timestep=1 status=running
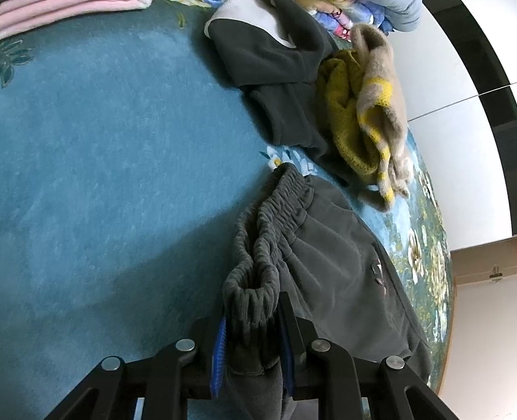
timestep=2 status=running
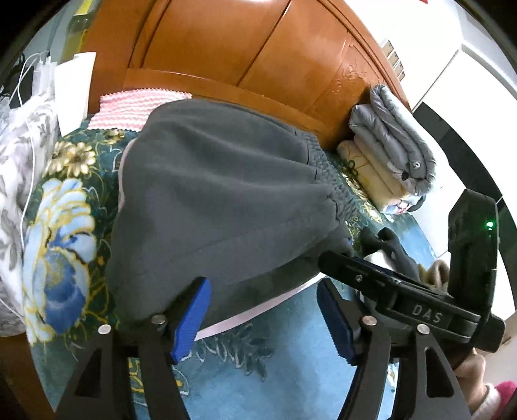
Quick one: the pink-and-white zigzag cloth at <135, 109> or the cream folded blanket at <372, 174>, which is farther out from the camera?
the cream folded blanket
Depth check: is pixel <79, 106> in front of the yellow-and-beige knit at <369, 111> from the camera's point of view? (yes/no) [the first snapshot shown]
yes
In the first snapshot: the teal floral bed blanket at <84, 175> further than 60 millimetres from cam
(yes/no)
yes
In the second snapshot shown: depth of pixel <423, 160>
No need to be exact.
508 millimetres
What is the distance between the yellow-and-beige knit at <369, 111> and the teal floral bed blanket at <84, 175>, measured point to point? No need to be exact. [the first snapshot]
314 millimetres
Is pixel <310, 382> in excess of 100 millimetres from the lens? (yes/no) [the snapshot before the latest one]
no
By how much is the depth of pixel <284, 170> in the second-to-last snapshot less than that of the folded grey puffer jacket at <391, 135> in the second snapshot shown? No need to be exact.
310 millimetres
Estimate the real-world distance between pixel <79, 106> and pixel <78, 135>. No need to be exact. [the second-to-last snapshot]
31 millimetres
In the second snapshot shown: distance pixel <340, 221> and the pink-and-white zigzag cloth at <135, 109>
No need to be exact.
432 millimetres
